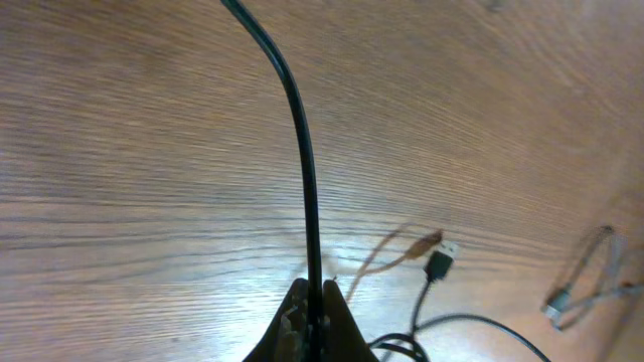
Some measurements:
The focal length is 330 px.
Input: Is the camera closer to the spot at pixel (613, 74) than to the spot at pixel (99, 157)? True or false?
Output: False
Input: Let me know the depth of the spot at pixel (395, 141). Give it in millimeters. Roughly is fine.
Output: 190 millimetres
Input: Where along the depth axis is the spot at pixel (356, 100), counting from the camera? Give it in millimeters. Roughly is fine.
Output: 167 millimetres
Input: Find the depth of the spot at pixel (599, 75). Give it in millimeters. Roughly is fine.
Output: 289 millimetres
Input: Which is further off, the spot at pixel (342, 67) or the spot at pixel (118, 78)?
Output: The spot at pixel (342, 67)
